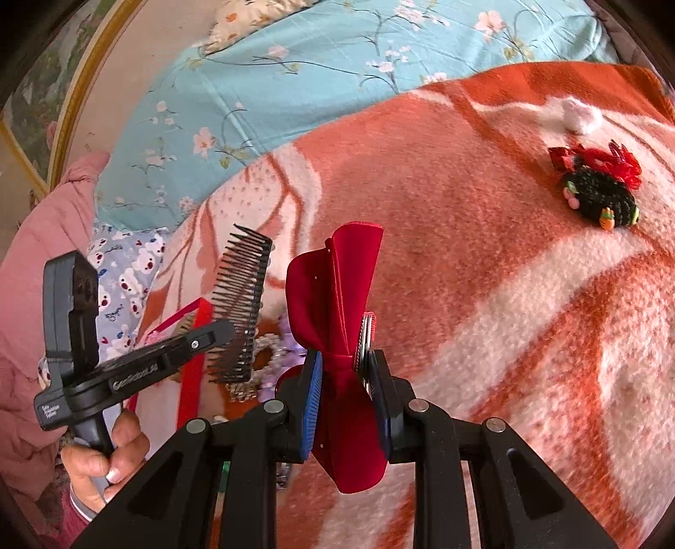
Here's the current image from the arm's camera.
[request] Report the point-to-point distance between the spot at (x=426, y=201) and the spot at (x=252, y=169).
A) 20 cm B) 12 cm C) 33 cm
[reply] C
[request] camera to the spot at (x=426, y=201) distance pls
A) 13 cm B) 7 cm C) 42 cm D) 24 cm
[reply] D
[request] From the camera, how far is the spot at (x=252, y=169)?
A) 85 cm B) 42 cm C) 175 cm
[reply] B
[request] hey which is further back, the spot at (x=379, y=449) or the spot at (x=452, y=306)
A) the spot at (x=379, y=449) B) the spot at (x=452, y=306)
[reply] B
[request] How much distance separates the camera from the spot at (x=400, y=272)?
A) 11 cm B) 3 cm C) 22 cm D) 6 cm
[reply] C
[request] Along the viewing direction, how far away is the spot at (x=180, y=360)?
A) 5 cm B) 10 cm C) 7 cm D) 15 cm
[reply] D
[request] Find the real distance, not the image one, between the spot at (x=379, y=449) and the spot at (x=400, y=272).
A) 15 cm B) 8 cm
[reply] A
